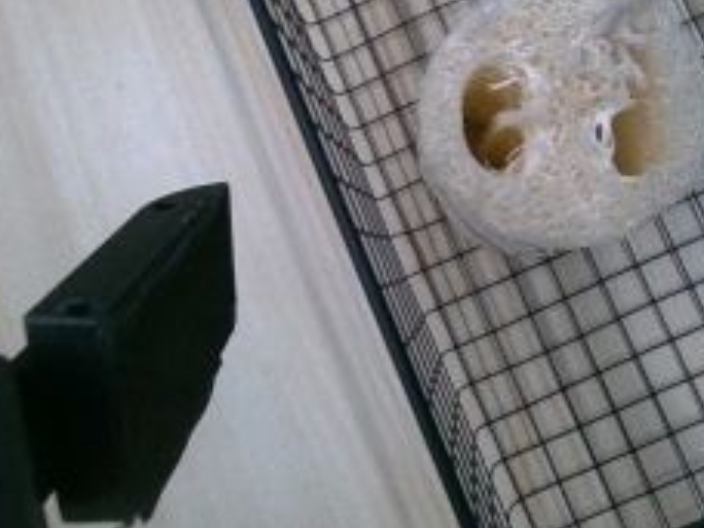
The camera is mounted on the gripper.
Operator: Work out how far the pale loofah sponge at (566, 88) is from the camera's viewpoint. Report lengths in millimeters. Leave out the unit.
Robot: 145
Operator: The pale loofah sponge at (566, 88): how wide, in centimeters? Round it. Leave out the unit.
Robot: 6
